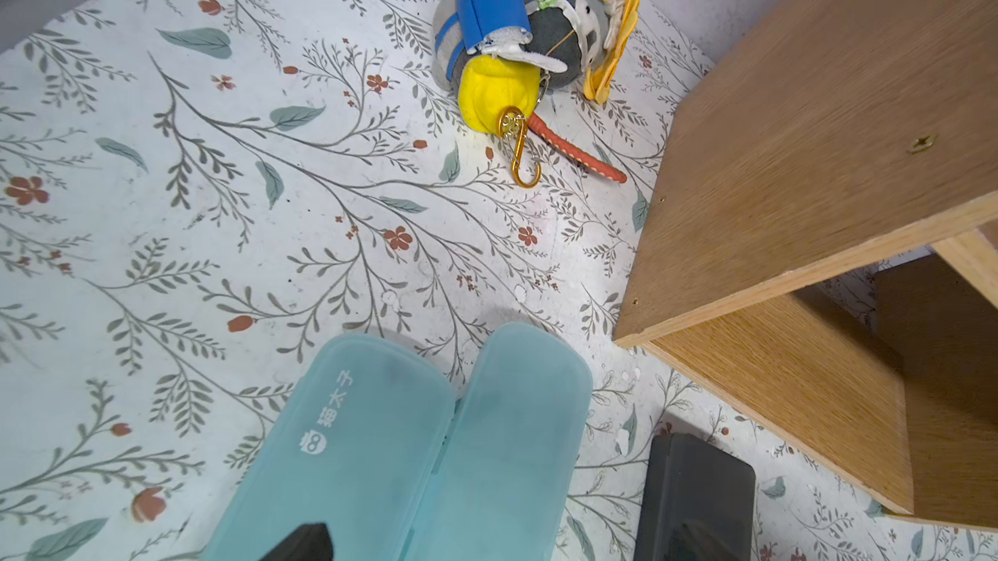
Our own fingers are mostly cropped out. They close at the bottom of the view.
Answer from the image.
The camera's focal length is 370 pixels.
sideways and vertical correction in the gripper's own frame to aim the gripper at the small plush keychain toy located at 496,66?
left 8mm / up 120mm

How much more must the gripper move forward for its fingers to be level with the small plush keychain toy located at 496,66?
208mm

